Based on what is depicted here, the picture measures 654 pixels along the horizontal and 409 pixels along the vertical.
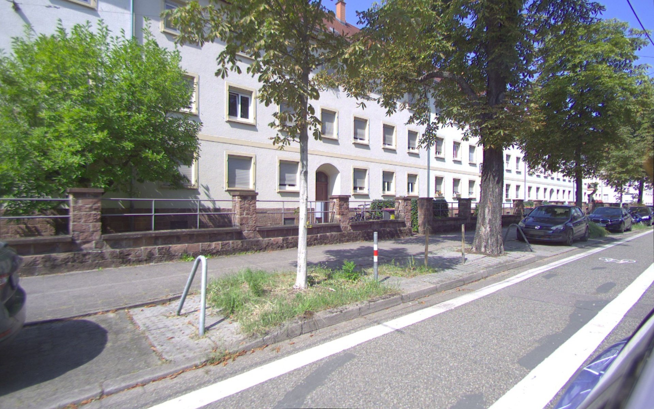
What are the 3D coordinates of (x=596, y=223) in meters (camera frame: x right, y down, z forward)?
(13.01, 1.04, 16.05)

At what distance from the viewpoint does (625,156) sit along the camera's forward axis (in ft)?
75.3

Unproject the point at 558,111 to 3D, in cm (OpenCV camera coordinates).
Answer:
(1103, -399, 1580)

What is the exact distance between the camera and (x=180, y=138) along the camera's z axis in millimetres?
10151

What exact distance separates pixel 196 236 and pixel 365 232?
6.00m

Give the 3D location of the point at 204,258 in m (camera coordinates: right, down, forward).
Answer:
(-2.84, 1.33, 8.12)

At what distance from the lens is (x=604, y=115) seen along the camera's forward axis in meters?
15.7

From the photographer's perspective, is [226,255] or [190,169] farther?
[190,169]

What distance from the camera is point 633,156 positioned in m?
23.4

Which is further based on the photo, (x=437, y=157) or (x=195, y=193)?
(x=437, y=157)

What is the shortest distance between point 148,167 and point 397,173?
17.1 m

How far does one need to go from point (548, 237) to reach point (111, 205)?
15949 mm

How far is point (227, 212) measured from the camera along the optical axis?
904 cm

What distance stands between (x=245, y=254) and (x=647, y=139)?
116ft

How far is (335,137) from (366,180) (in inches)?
141

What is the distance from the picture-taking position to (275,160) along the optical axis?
16.7 meters

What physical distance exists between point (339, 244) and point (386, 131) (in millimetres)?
13601

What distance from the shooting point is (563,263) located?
8.45 metres

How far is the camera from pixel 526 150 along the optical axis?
56.3 ft

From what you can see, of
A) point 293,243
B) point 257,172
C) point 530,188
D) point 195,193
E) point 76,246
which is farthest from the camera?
point 530,188

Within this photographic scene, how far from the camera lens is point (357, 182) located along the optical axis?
20790 mm

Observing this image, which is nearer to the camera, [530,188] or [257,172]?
[257,172]

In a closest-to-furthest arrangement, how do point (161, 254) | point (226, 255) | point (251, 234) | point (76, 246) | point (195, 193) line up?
point (76, 246), point (161, 254), point (226, 255), point (251, 234), point (195, 193)
